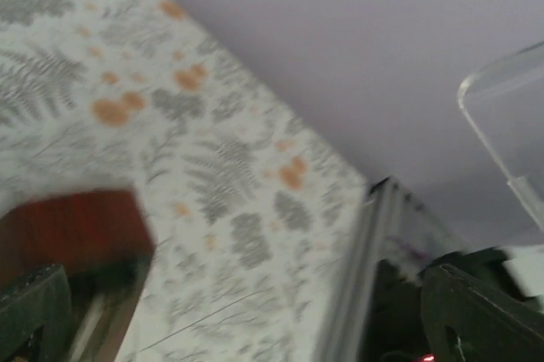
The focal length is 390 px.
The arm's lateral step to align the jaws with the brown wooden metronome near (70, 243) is 5.0 centimetres left.
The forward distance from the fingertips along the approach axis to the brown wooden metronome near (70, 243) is 1.6 centimetres.
